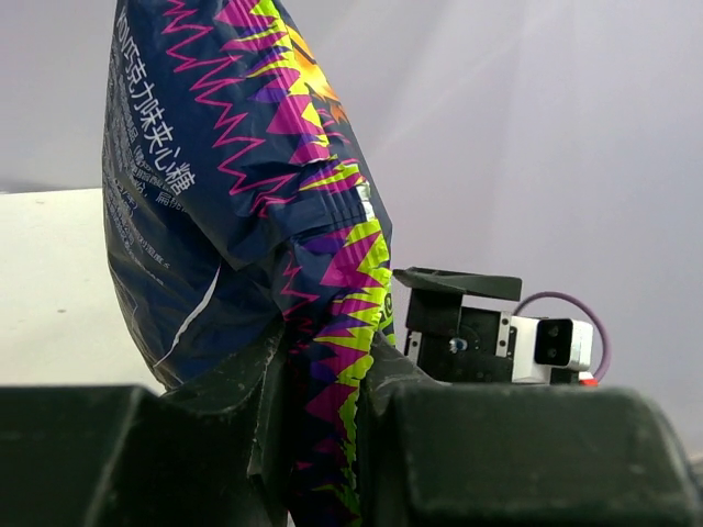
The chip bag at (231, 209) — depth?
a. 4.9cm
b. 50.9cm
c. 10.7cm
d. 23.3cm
c.
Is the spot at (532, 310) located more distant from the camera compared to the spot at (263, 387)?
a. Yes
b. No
a.
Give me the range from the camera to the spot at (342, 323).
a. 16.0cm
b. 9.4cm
b.
